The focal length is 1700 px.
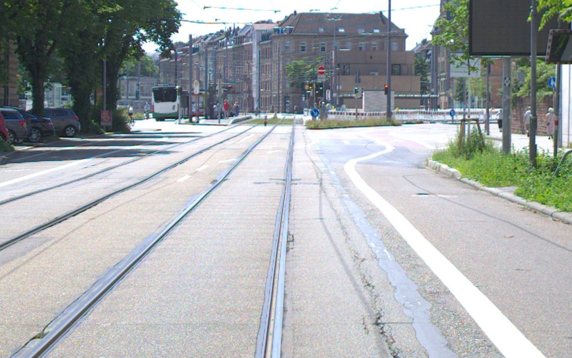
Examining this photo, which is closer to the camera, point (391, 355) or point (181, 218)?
point (391, 355)

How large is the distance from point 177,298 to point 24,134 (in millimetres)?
51872

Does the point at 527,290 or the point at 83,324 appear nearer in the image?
the point at 83,324

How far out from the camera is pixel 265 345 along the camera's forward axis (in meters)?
11.2

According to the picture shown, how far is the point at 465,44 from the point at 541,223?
25.5 meters

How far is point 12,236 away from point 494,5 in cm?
2280

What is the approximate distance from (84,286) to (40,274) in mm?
1069

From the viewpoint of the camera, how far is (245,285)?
1500 cm

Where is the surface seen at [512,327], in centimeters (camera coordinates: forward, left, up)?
(1221, -162, -105)

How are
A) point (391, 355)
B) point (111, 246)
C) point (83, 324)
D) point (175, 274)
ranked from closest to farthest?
1. point (391, 355)
2. point (83, 324)
3. point (175, 274)
4. point (111, 246)

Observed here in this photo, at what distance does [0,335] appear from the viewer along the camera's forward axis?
1148 centimetres

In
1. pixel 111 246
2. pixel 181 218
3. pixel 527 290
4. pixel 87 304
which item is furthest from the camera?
pixel 181 218

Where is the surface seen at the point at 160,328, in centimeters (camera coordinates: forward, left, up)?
(1197, 88, -104)

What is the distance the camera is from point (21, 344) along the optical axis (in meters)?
11.2

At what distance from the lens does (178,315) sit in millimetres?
12724

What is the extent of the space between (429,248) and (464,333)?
686cm

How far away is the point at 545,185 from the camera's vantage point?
30021mm

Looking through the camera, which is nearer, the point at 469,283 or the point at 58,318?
the point at 58,318

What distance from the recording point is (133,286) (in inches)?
595

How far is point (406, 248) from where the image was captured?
60.8 feet

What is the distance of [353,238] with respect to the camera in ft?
66.1

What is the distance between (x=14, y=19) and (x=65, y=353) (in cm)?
5065

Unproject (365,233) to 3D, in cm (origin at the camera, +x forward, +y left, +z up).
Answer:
(2094, -97, -67)
